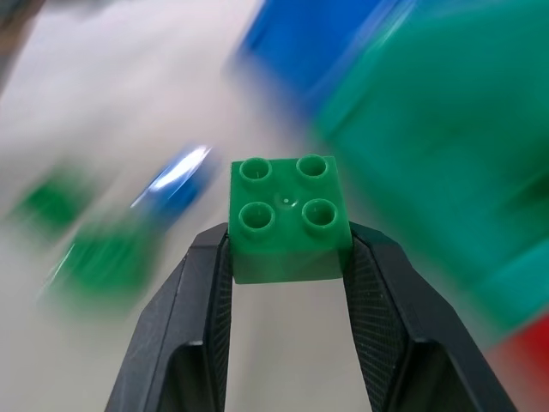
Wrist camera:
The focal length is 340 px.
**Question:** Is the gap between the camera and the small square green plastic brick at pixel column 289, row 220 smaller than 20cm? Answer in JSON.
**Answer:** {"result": true}

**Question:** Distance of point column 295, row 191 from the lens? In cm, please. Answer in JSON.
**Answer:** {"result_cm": 9.4}

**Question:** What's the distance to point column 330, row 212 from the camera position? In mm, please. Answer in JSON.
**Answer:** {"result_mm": 88}

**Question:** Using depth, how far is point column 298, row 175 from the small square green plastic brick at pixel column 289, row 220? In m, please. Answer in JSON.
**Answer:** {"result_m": 0.014}

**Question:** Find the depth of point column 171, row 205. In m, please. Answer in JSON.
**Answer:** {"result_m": 0.189}

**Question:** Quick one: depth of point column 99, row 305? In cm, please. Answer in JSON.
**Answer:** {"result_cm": 15.0}

